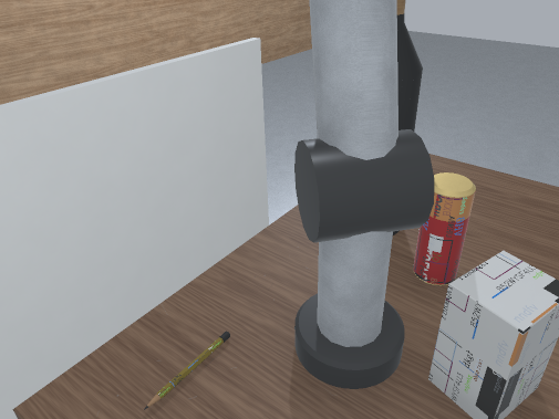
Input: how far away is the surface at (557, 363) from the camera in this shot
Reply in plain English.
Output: The surface at (557, 363) sits about 45.8 centimeters away.
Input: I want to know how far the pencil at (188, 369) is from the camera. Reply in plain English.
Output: That's 45.8 centimeters.
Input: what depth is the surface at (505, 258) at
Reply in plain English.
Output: I'd say 40.6 centimeters.
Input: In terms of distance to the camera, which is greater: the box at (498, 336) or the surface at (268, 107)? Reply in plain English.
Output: Probably the surface at (268, 107).
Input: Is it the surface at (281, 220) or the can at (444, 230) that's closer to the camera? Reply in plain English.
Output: Should be the can at (444, 230).
